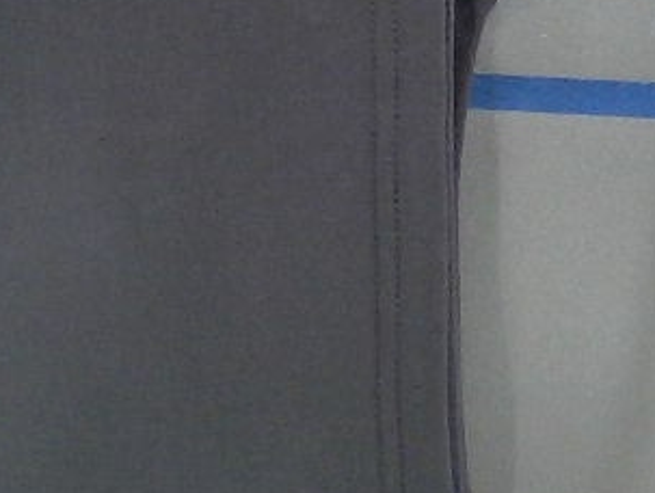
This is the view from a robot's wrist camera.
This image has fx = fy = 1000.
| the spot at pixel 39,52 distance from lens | 28.4 cm |
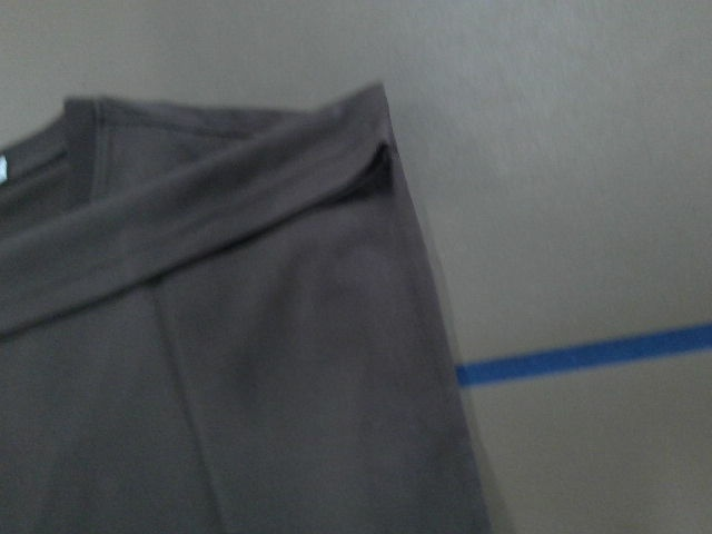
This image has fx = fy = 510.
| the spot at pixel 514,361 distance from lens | 20.8 cm |
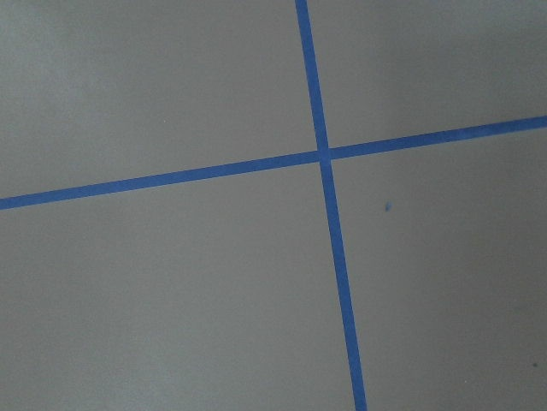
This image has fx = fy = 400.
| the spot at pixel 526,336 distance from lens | 34.1 cm |
